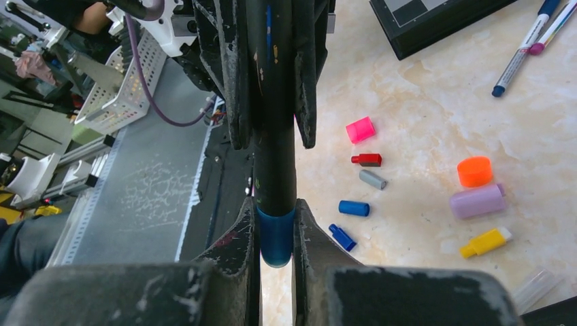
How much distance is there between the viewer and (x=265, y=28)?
77 mm

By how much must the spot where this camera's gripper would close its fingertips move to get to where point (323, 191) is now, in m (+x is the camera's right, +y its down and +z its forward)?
(0.047, 0.013, 0.216)

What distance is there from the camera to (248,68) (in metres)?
0.081

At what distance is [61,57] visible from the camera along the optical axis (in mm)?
2628

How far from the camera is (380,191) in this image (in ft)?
1.065

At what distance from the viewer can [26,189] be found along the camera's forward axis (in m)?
0.845

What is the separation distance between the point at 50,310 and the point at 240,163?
444mm

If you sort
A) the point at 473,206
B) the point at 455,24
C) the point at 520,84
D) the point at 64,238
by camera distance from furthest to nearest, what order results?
the point at 64,238, the point at 455,24, the point at 520,84, the point at 473,206

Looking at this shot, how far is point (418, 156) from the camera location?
0.318 m

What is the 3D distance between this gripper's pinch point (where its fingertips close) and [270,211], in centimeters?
4.1

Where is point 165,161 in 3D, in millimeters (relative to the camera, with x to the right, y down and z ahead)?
(-252, -8, 598)

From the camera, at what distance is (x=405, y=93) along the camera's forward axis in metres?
0.364

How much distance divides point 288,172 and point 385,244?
9.18 inches

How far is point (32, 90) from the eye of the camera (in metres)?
3.185

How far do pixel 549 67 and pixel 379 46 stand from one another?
0.202 meters

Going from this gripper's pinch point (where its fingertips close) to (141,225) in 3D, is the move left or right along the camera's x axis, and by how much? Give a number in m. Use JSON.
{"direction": "left", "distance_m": 0.268}

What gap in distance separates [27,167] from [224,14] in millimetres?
1072

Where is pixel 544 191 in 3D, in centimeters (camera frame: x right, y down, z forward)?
(21.5, 2.2, 24.4)

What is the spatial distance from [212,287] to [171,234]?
0.492 metres

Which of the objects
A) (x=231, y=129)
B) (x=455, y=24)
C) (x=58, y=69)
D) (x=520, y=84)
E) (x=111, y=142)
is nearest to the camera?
(x=231, y=129)

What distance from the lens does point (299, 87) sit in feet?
0.273

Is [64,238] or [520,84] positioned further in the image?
[64,238]

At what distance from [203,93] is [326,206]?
0.422 metres

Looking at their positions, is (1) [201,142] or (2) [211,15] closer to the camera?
(2) [211,15]

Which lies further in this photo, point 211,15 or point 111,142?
point 111,142

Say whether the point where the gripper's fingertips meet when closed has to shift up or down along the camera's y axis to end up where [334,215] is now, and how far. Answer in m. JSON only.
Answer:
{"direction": "down", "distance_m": 0.038}

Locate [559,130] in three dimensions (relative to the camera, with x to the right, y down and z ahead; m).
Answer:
(0.240, -0.031, 0.257)
